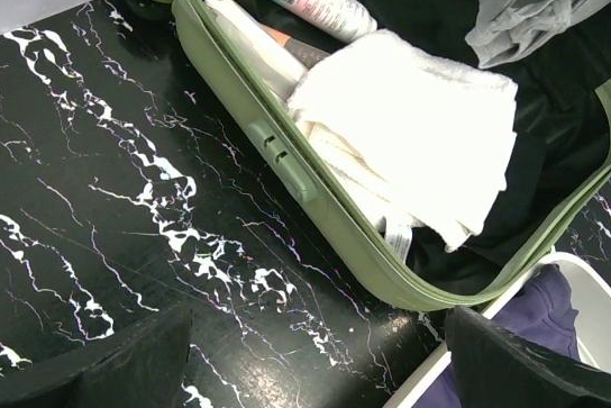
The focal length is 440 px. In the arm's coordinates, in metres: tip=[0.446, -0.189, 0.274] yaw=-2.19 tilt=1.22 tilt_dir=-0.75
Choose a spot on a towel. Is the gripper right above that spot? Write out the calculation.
Towel: at (411, 120)
Spot straight below the gripper: (217, 371)
Error right in the image ≈ 0.156 m
Error up in the image ≈ 0.240 m
Image right, in the arm's axes = (cos(yaw), sin(yaw)) = (cos(-2.19), sin(-2.19)) = (-0.580, -0.814)
Image up, in the arm's axes = (-sin(yaw), cos(yaw)) = (0.814, -0.580)
Move = error right × image right + error up × image up = 0.156 × (-0.580, -0.814) + 0.240 × (0.814, -0.580) = (0.105, -0.266) m
Goal = tip + move = (0.446, -0.189) + (0.105, -0.266) = (0.551, -0.455) m
Length of the move = √(0.105² + (-0.266)²) = 0.286 m
Lined up (within 0.02 m)? 0.286 ≥ 0.02, so no
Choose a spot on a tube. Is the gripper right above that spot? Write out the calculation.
Tube: at (321, 6)
Spot straight below the gripper: (217, 371)
Error right in the image ≈ 0.067 m
Error up in the image ≈ 0.375 m
Image right, in the arm's axes = (cos(yaw), sin(yaw)) = (cos(-2.19), sin(-2.19)) = (-0.580, -0.814)
Image up, in the arm's axes = (-sin(yaw), cos(yaw)) = (0.814, -0.580)
Move = error right × image right + error up × image up = 0.067 × (-0.580, -0.814) + 0.375 × (0.814, -0.580) = (0.266, -0.272) m
Goal = tip + move = (0.446, -0.189) + (0.266, -0.272) = (0.712, -0.461) m
Length of the move = √(0.266² + (-0.272)²) = 0.380 m
Lined up (within 0.02 m)? 0.380 ≥ 0.02, so no
